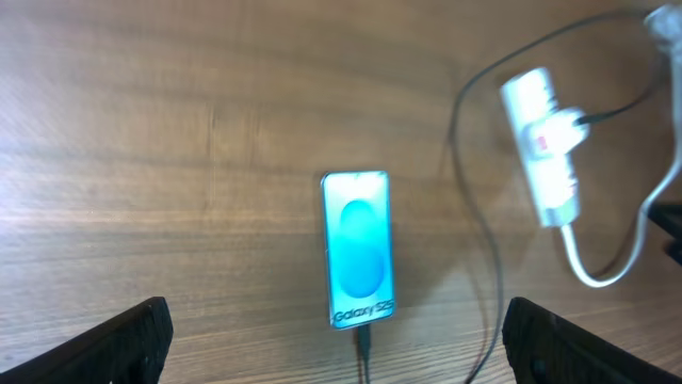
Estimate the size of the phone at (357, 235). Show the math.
Actual size: about 14.6 cm
Endpoints: (354, 172), (362, 323)
Size in pixels = sqrt((362 - 354)^2 + (323 - 172)^2) = 151 px
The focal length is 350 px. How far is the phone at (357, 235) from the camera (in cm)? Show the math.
Distance = focal length * actual size / size in pixels = 350 * 14.6 / 151 = 33.8 cm
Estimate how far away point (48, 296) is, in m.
0.231
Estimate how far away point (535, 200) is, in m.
0.470
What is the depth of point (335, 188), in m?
0.324
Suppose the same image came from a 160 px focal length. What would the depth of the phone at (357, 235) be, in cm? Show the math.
Distance = focal length * actual size / size in pixels = 160 * 14.6 / 151 = 15.5 cm
